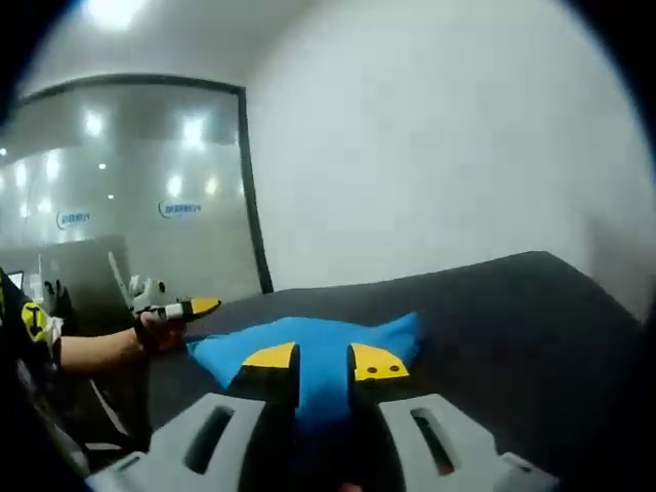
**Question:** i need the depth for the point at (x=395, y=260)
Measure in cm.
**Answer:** About 70 cm.

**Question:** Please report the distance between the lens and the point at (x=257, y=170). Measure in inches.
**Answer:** It's about 48 in away.

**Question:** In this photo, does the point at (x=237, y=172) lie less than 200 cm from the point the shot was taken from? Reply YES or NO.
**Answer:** YES

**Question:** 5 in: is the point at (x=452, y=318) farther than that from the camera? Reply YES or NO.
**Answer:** YES

